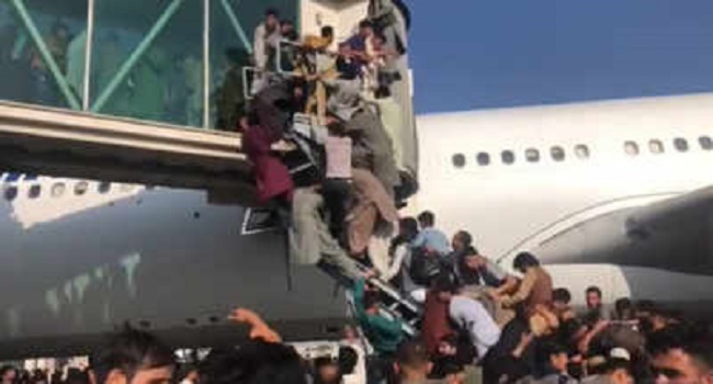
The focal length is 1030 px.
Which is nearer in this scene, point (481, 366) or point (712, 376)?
point (712, 376)

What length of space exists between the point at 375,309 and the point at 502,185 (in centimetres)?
664

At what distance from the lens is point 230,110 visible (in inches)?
428

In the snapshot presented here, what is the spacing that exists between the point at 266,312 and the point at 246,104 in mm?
3850

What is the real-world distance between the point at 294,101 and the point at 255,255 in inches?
143

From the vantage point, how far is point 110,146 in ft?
33.1

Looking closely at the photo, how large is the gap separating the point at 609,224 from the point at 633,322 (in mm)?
6565

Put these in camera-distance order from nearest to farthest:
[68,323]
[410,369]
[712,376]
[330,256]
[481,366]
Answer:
[712,376]
[410,369]
[481,366]
[330,256]
[68,323]

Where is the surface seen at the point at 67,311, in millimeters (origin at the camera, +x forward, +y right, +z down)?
(14586, -4110, 1692)

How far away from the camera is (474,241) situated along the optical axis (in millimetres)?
14625

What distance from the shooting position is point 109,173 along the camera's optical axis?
11133 millimetres

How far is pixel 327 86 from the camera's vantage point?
1062 cm

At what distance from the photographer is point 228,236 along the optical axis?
13.9 meters

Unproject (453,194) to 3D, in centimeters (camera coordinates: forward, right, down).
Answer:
(1507, 143, 4)

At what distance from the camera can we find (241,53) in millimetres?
11164

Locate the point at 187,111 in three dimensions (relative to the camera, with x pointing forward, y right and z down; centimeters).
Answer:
(1056, -175, -83)

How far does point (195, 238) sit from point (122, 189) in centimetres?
165

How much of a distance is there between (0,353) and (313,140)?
794 cm

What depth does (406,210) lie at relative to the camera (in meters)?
14.8

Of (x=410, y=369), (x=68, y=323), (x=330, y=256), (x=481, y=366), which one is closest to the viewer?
(x=410, y=369)

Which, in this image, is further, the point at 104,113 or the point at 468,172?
the point at 468,172

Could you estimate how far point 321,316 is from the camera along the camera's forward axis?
1335cm

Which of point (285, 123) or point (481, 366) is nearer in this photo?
point (481, 366)
